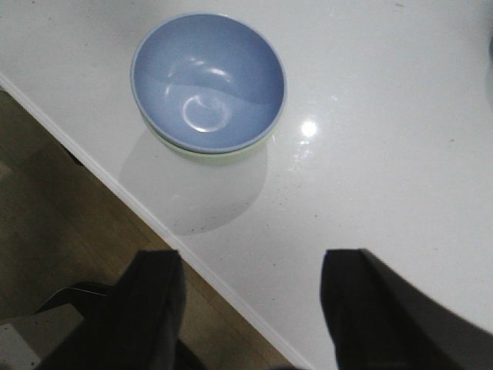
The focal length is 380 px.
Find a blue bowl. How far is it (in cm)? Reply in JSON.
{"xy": [208, 76], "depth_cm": 38.6}
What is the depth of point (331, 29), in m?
0.443
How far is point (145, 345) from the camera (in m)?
0.072
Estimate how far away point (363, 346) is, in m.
0.075
